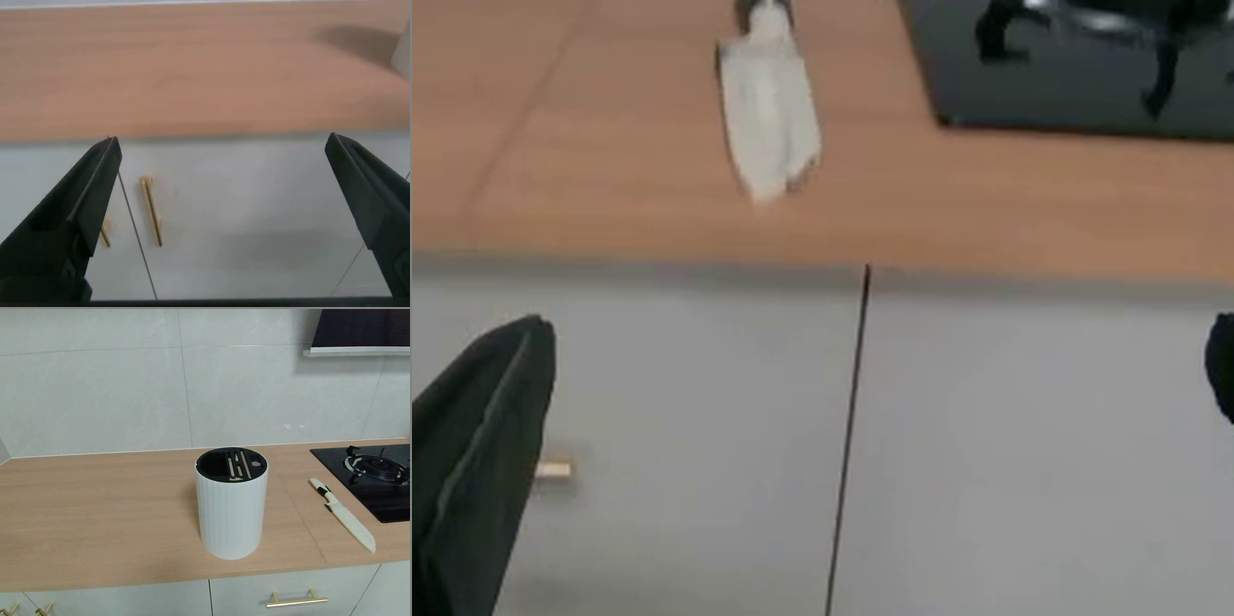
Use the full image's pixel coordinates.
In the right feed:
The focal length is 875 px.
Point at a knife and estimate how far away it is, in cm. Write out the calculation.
Pixel: (768, 99)
Edges: (721, 91), (808, 74)
Size in pixels = √((808 − 721)² + (91 − 74)²) = 89 px
True size ≈ 4.2 cm
Distance = focal length × true size / size in pixels = 875 × 4.2 / 89 = 41.3 cm
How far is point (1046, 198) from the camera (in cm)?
35.4
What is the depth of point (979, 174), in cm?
36.4
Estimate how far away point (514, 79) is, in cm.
41.1
